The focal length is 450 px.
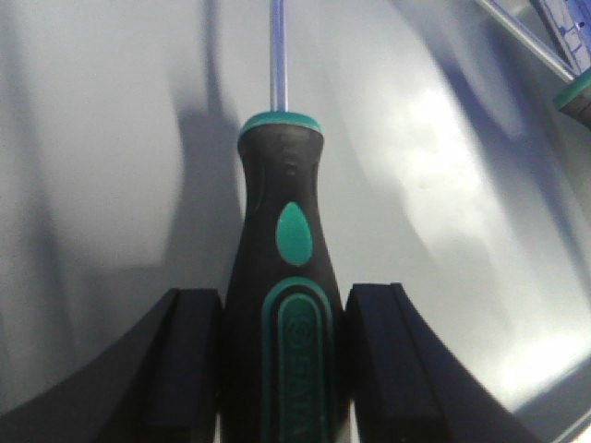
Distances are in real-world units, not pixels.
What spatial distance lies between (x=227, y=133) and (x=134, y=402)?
12.3 cm

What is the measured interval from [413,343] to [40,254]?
10.8 centimetres

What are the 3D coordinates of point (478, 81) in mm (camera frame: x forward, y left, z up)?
(265, -112, 69)

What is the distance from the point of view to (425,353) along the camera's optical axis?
3.25 inches

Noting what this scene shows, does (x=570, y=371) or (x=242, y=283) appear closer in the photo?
(x=242, y=283)

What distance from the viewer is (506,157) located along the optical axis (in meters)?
0.251

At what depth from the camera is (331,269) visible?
107 millimetres

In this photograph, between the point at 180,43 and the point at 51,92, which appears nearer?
the point at 51,92

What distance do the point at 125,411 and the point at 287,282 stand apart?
1.66 inches

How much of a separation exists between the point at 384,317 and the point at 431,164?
5.80 inches

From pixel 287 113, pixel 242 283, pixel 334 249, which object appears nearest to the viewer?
pixel 242 283

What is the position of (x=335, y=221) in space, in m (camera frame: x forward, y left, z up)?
(0.186, -0.020, -0.008)

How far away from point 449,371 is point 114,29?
0.523 feet

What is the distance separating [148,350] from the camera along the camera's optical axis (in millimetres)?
81

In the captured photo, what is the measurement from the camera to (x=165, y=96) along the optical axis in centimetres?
17.1

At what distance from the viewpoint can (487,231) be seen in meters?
0.229

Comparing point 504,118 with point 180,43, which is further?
point 504,118

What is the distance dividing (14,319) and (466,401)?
0.117 meters

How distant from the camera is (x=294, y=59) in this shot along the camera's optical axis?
0.663ft

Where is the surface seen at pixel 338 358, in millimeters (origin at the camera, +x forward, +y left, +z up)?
(97, -11, -34)

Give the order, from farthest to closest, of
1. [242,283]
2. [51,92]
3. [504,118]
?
[504,118] > [51,92] > [242,283]

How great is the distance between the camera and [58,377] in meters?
0.126

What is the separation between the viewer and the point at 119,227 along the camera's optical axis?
148 millimetres
